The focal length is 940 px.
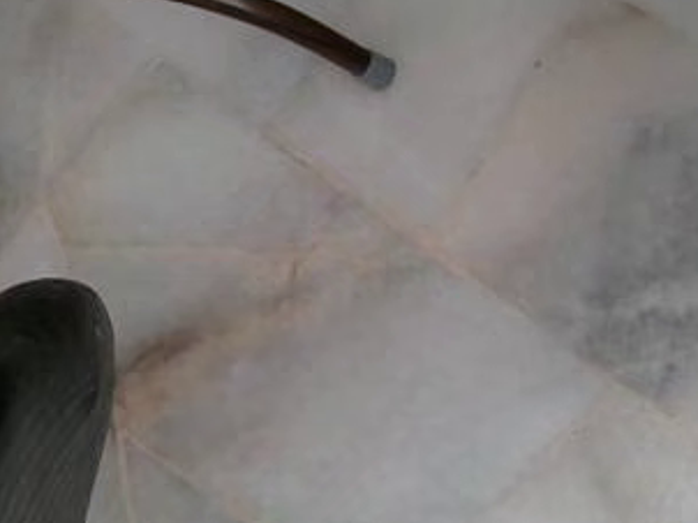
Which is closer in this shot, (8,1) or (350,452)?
(350,452)

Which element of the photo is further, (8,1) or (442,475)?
(8,1)

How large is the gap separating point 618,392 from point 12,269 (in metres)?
0.454

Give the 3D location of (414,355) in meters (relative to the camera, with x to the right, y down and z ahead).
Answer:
(0.047, 0.068, 0.674)

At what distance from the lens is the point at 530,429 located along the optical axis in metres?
0.661

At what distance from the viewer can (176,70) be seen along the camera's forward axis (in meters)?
0.729

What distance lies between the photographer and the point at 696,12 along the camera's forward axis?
29.02 inches

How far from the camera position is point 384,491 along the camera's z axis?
25.70 inches

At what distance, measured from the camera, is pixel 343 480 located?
0.655m

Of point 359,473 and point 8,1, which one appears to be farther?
point 8,1

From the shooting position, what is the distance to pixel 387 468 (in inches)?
25.84

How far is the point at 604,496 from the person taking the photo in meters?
0.650

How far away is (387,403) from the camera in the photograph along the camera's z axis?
26.23 inches

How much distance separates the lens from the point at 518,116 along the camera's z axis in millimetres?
714

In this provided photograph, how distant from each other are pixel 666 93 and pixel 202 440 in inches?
17.03

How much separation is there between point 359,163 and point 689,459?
314 mm

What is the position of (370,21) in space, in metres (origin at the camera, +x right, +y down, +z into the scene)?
(0.017, -0.187, 0.734)

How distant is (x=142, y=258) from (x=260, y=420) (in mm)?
150

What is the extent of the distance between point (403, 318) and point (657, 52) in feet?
0.942

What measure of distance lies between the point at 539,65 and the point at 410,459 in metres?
0.314

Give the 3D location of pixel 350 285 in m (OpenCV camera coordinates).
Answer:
(0.000, 0.018, 0.687)
